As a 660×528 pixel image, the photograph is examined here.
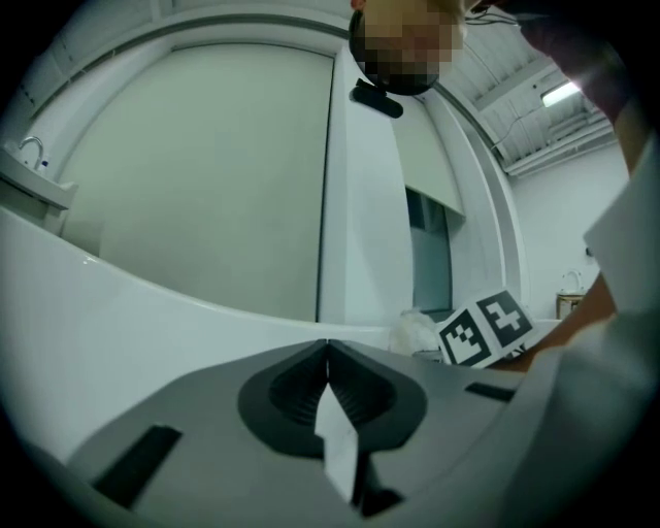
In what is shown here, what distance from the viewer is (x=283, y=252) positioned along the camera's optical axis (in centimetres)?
42.3

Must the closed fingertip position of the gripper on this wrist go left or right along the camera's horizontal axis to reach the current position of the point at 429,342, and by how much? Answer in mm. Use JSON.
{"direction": "right", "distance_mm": 168}

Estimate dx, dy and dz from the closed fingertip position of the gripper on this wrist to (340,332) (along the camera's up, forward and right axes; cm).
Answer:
(-6.1, 13.8, 1.0)

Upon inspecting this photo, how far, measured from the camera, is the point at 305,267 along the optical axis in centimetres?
44.0

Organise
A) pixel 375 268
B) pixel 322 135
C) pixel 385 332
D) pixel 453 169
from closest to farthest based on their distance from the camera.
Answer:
1. pixel 385 332
2. pixel 375 268
3. pixel 322 135
4. pixel 453 169

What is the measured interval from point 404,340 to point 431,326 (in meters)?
0.064

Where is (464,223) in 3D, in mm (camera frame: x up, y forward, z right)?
(285, 846, 915)

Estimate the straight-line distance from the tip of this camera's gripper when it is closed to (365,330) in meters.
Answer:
0.178

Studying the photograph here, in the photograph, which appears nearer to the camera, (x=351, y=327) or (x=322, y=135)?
(x=351, y=327)

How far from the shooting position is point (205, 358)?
0.566ft

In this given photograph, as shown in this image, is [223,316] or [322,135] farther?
[322,135]

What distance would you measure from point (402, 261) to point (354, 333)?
22.4cm

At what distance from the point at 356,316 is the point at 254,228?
1.152 feet

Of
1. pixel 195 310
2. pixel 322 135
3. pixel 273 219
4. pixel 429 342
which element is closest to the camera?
pixel 195 310

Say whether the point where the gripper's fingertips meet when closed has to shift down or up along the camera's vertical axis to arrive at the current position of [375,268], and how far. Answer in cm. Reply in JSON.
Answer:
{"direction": "up", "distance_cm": 4.5}

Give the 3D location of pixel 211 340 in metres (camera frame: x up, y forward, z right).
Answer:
(-0.111, 0.181, -0.173)

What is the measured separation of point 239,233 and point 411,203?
1.222m

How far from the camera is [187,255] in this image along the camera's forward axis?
0.331 meters

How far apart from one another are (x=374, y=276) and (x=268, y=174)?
1.452ft

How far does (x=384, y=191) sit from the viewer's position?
1.258 feet

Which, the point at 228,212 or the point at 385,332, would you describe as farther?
the point at 228,212

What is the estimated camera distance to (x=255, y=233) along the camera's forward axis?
0.403 metres

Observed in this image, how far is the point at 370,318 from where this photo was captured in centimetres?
32.1

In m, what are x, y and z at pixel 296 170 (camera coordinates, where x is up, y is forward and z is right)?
(0.318, 0.469, -0.114)

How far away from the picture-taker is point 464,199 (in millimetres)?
830

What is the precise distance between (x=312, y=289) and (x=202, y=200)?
0.420m

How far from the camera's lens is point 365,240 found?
1.114 feet
